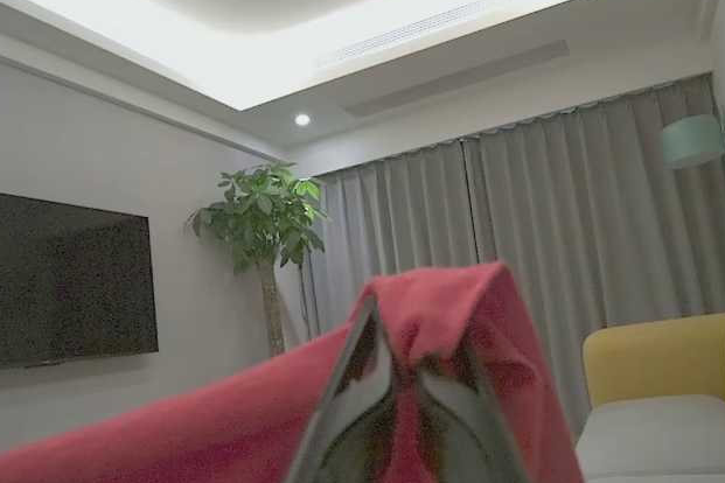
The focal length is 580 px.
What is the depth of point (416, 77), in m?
3.727
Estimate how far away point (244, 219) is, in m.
3.496
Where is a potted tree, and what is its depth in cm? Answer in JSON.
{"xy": [258, 221], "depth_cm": 352.2}
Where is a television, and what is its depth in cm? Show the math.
Pixel: (9, 277)
Opposite edges: (8, 195), (14, 366)
Span in the image = sqrt((14 - 8)^2 + (366 - 195)^2) = 171 px
True span: about 71.6 cm
Depth = focal length * true span / span in the image = 580 * 71.6 / 171 = 242.9 cm
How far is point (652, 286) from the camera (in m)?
3.517
